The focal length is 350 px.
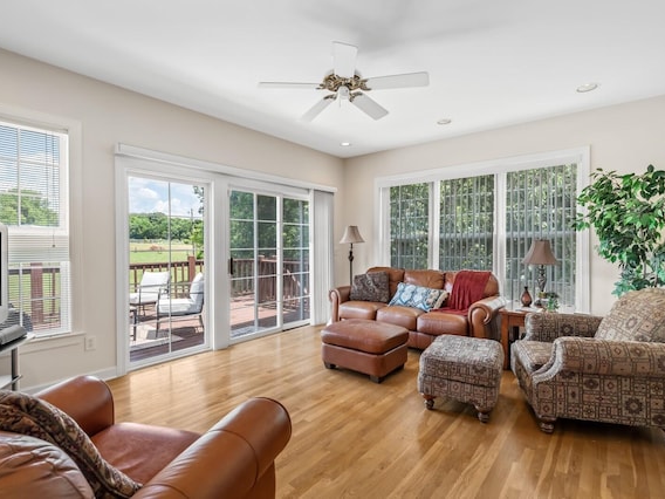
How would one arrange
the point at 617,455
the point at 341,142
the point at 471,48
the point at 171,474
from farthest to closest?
the point at 341,142, the point at 471,48, the point at 617,455, the point at 171,474

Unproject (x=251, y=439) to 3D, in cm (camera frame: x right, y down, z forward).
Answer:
(-25, 59, 109)

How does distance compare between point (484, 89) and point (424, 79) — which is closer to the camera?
point (424, 79)

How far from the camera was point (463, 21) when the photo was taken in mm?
2192

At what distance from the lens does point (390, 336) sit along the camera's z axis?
3107mm

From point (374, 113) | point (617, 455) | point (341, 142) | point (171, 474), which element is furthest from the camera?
point (341, 142)

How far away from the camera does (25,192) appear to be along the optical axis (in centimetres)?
283

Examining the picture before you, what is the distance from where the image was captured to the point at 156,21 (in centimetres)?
229

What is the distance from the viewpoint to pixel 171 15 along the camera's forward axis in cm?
223

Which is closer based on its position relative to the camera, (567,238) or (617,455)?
(617,455)

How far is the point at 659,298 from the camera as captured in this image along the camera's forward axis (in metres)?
2.19

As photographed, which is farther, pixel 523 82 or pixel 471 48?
pixel 523 82

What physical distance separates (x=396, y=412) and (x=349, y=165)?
4151mm

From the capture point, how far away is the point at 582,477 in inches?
69.0

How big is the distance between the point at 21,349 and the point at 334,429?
8.25 feet

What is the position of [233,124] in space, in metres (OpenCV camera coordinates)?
(-1.17, -1.49, 4.20)

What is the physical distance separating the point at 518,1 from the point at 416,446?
108 inches

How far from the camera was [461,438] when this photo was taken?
2.15 m

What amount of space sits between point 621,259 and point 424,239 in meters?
2.40

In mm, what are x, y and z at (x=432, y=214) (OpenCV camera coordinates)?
(1444, -495, 4900)

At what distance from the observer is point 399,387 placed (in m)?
2.97

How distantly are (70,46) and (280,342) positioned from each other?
3393 millimetres

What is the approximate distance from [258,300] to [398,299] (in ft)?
5.99
